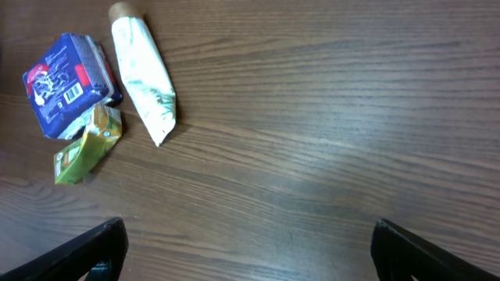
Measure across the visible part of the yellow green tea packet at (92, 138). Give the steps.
Actual size ≈ 14.5 cm
Opposite edges: (56, 184), (116, 109)
Size in the image = √((116 - 56)² + (184 - 109)²) = 96 px
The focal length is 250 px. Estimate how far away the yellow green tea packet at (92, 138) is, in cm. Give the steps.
Distance from the camera = focal length · actual size / size in the image = 250 · 14.5 / 96 = 37.8 cm
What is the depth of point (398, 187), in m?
0.27
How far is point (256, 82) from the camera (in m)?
0.33
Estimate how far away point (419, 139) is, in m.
0.27
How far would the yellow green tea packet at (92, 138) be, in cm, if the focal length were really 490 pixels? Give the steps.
Distance from the camera = focal length · actual size / size in the image = 490 · 14.5 / 96 = 74.0 cm
